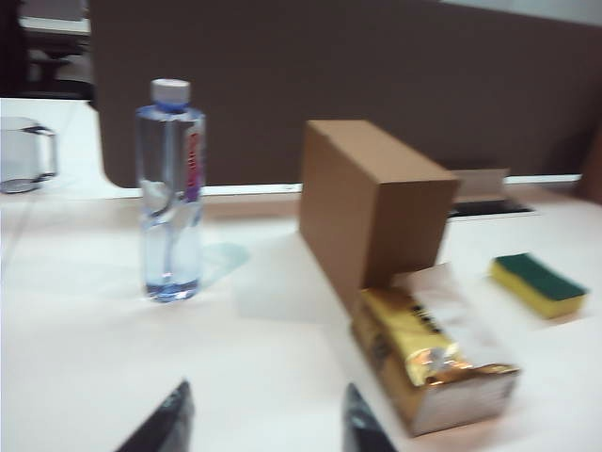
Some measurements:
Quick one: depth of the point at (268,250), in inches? 24.1 in
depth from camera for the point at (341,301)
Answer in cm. 51.1 cm
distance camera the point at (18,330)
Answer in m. 0.417 m
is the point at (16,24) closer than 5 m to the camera yes
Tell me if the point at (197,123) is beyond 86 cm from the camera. no
